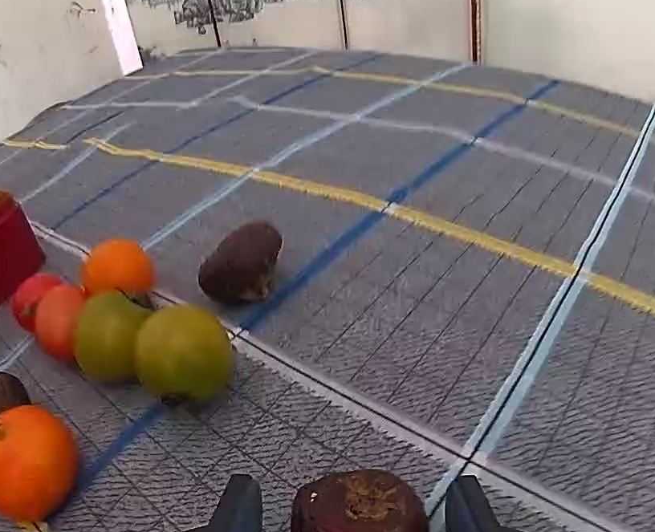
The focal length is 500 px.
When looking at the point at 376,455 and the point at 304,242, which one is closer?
the point at 376,455

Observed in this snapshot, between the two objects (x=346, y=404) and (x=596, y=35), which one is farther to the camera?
(x=596, y=35)

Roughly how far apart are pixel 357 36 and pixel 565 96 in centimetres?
84.0

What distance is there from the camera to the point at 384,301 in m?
0.20

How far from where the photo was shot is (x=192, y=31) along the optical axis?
150.4 centimetres

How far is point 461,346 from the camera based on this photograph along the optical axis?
0.18 metres

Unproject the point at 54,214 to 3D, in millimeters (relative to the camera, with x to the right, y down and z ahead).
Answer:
(-207, -47, 336)

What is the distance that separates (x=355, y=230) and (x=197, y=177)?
138 millimetres

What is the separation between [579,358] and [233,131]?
12.54 inches

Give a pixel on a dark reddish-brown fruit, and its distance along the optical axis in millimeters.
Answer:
(359, 525), 104 millimeters

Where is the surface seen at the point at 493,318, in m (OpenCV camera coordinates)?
(0.065, 0.019, 0.186)

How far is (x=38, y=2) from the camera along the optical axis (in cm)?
141.9

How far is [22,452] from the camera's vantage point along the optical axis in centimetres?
12.8

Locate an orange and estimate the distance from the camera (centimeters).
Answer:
(118, 266), 20.6 centimeters

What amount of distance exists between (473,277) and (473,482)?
0.389 ft

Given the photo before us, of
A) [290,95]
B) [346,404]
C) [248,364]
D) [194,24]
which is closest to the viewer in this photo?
[346,404]

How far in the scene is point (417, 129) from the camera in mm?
346

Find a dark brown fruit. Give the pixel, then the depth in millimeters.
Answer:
(240,273), 198 millimeters

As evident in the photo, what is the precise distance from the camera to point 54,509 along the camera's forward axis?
139mm

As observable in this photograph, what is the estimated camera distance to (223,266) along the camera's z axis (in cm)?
19.9
